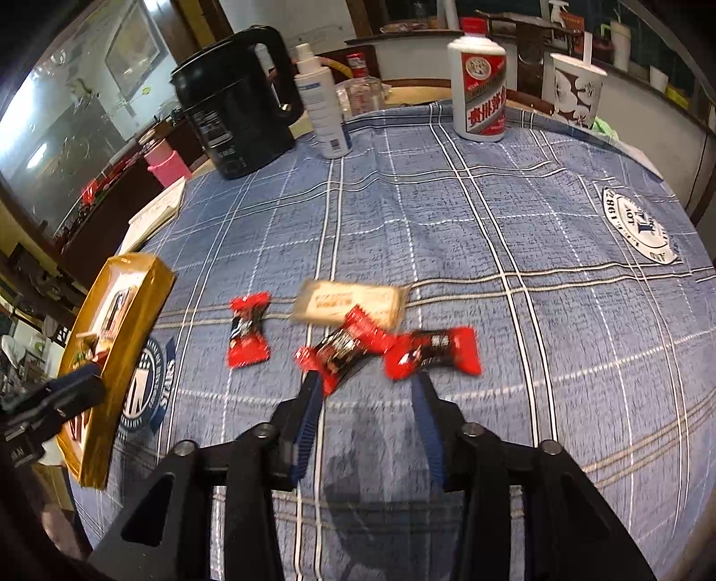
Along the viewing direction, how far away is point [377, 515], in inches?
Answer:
Roughly 5.3 in from the viewpoint.
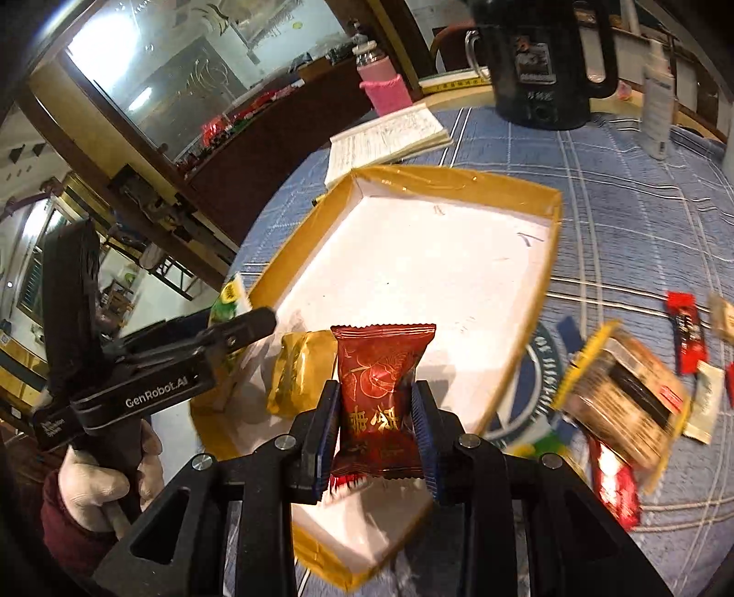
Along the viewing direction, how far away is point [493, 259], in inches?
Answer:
Roughly 8.5 in from the viewpoint.
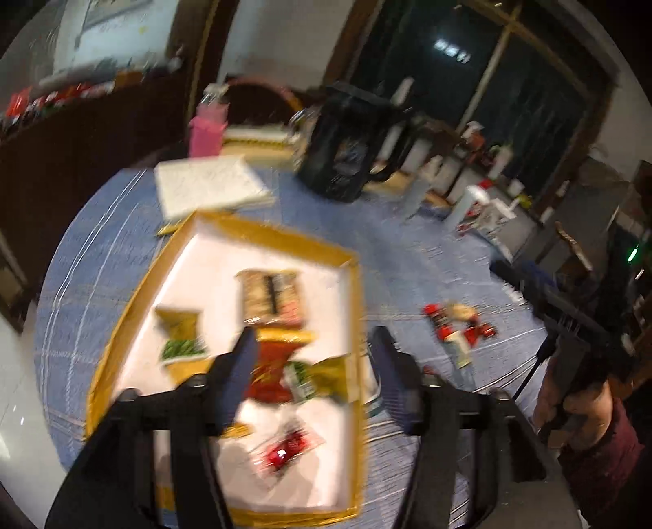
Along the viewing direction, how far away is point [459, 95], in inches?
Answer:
Roughly 45.6 in from the viewpoint.
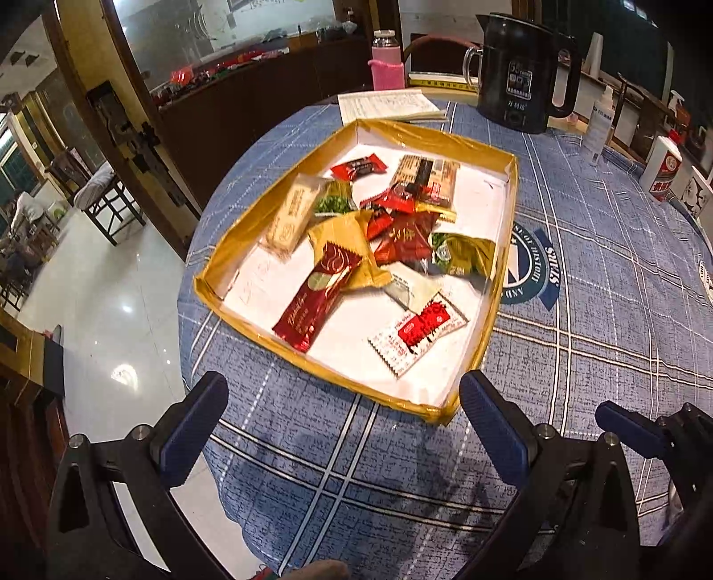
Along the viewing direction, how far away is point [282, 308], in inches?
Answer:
Roughly 9.3 in from the viewpoint.
